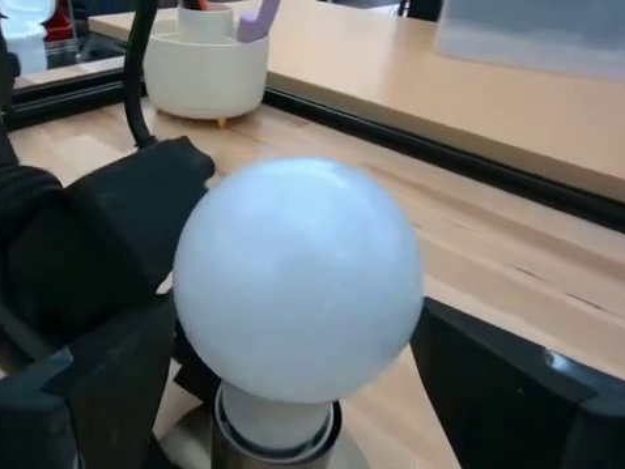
TCP aim correction toward the lightbulb @ (293, 274) - left: 0.002 m / up: 0.018 m
